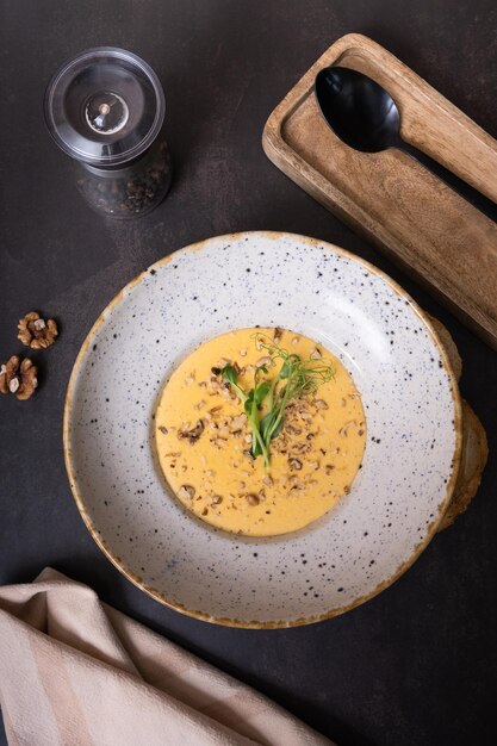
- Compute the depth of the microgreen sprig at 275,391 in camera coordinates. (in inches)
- 31.6 inches.
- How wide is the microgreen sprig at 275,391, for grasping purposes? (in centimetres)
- 6.0 centimetres.
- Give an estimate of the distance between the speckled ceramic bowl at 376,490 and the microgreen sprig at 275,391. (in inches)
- 3.7 inches.
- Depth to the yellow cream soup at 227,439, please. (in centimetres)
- 80.2 centimetres.
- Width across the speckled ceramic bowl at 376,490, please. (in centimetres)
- 26.1 centimetres.
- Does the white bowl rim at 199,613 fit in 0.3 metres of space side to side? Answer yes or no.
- Yes.
